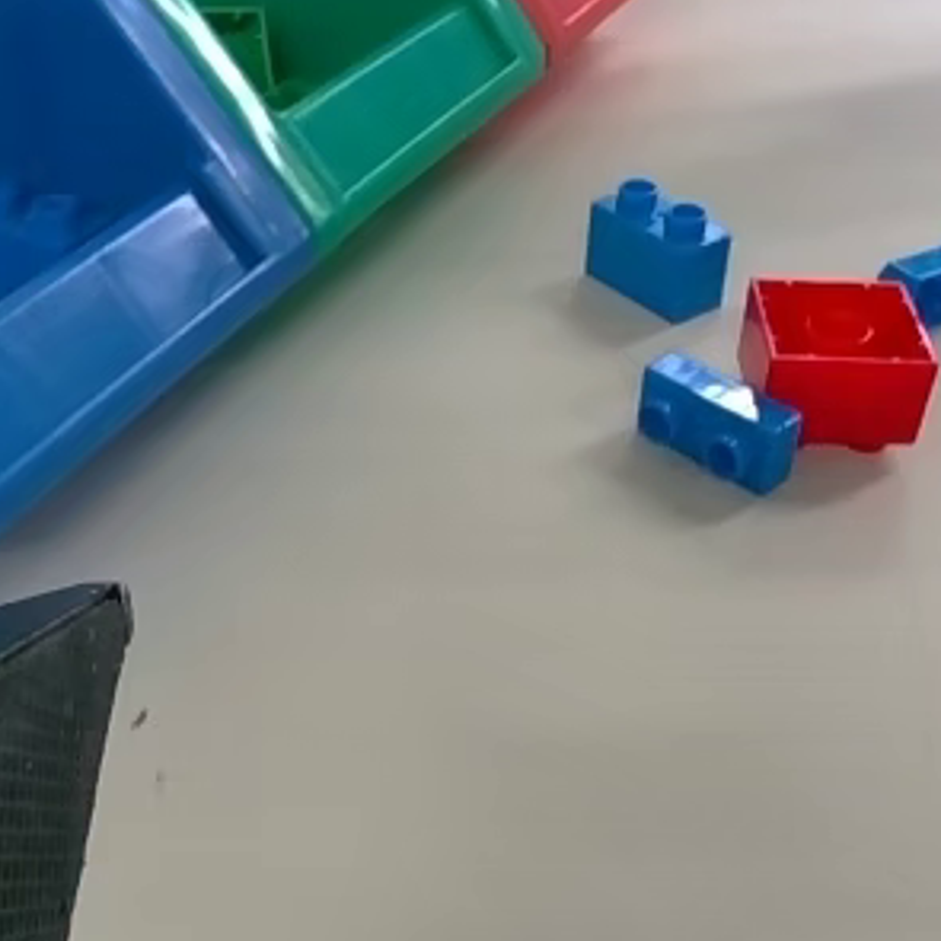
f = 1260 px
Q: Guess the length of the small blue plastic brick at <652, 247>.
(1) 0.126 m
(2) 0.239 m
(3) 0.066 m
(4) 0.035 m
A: (4) 0.035 m
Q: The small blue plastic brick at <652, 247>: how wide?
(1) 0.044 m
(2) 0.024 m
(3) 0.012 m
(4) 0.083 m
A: (2) 0.024 m
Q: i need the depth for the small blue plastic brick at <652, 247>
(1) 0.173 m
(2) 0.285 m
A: (2) 0.285 m
